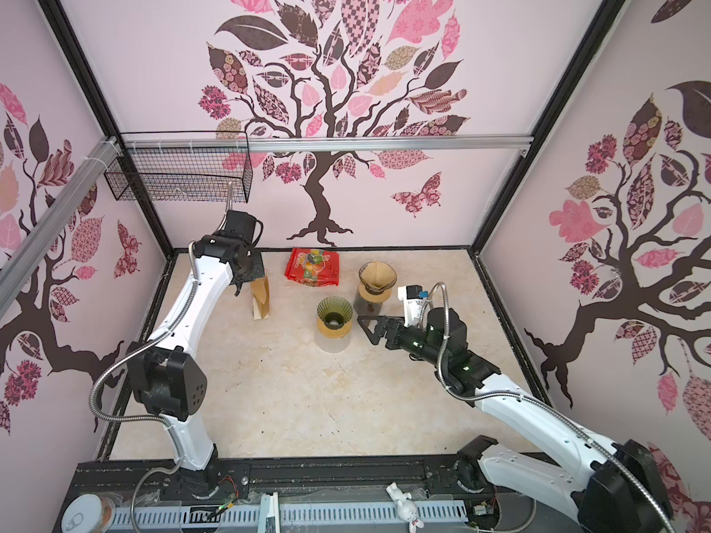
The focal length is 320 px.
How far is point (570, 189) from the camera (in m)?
0.839
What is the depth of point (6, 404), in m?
0.600
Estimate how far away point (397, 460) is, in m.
0.788
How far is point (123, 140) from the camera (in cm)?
91.6
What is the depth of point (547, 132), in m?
0.906
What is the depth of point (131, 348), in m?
0.464
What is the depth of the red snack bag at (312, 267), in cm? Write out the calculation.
Real size ≈ 18.6 cm
Opposite edges: (285, 267), (338, 267)
Size in pixels = 338 - 285 = 53 px
Depth = focal length * real size / size in pixels = 320 * 18.6 / 53 = 112.3 cm
